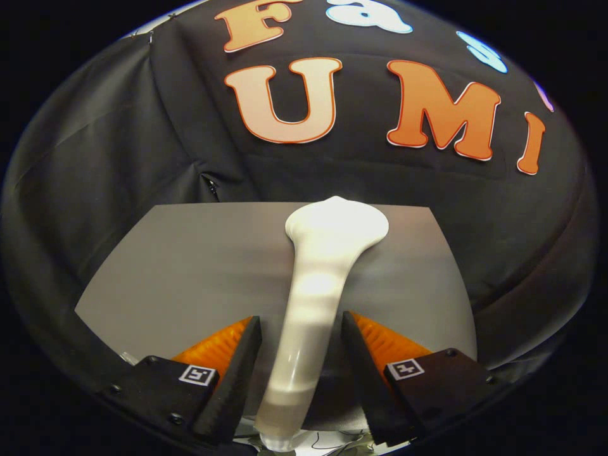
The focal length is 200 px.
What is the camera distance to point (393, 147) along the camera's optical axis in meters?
0.498

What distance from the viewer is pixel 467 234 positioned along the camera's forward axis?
586mm

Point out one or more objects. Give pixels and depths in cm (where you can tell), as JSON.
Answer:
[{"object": "garment steamer", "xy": [314, 297]}, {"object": "grey cloth", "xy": [185, 278], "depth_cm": 18.4}]

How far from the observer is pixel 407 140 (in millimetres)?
466

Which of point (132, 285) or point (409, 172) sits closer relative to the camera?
point (132, 285)

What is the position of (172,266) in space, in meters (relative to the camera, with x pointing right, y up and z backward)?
(-0.153, -0.051, -0.199)

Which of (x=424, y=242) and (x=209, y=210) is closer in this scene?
(x=424, y=242)

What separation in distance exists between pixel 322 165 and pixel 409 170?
0.276m

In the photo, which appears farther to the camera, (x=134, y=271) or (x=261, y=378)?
(x=134, y=271)

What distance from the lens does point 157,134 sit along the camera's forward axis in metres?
0.474

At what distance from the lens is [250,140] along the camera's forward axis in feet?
2.028

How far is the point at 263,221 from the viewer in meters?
0.251

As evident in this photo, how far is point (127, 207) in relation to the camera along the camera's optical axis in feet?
1.504

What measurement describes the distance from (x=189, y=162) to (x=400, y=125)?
730 millimetres

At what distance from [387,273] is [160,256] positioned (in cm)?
26.6

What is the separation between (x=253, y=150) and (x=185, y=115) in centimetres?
30.3

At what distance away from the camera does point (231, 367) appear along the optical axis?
0.225 feet

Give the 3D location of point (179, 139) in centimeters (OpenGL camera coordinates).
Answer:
(-44.7, 37.2, -56.6)
